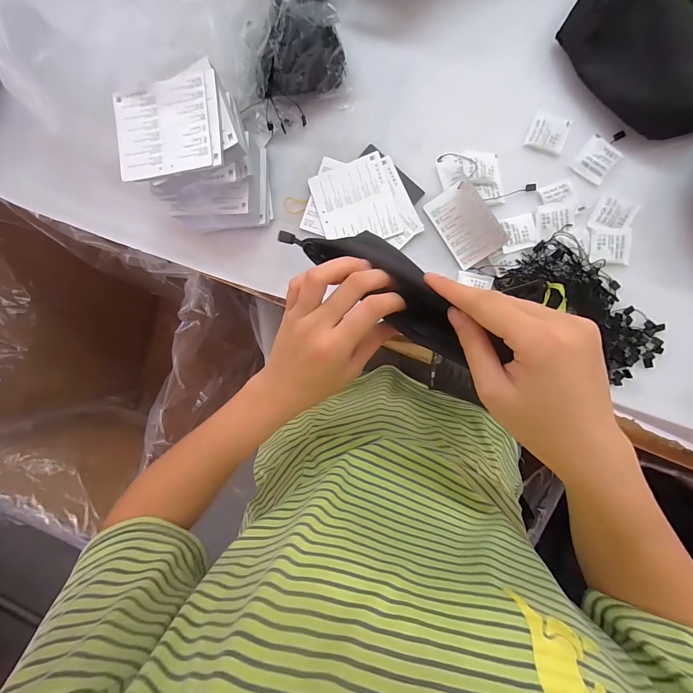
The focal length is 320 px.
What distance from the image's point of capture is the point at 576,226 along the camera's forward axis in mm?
349

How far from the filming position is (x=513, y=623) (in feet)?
0.629

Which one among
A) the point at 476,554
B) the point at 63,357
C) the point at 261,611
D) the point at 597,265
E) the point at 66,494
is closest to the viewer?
the point at 261,611

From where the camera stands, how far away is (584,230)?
34.7 cm

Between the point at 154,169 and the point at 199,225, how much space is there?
0.269 feet

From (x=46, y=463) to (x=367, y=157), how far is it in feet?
2.874

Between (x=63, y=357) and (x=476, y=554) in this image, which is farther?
(x=63, y=357)

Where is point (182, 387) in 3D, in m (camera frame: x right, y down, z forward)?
(-0.323, 0.082, 0.624)

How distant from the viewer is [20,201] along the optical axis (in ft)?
1.470

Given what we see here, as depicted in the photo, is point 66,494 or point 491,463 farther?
point 66,494

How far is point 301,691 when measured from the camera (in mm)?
154

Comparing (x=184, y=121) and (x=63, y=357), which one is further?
(x=63, y=357)

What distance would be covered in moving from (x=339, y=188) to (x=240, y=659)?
0.413 m

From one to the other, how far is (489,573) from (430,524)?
0.052 m

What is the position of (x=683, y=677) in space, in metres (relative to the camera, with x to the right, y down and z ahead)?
(0.200, 0.197, 0.189)

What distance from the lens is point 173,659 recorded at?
0.553ft

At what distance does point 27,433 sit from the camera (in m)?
0.788

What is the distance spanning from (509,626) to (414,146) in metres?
0.442

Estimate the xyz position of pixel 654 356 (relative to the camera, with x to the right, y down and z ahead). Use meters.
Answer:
(0.334, 0.011, 0.343)

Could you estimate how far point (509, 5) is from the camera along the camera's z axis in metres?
0.349

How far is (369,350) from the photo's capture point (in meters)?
0.251

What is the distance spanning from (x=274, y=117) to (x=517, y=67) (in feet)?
0.916

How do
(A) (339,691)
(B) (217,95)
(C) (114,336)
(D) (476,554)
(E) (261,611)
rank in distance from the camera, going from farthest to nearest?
(C) (114,336)
(B) (217,95)
(D) (476,554)
(E) (261,611)
(A) (339,691)
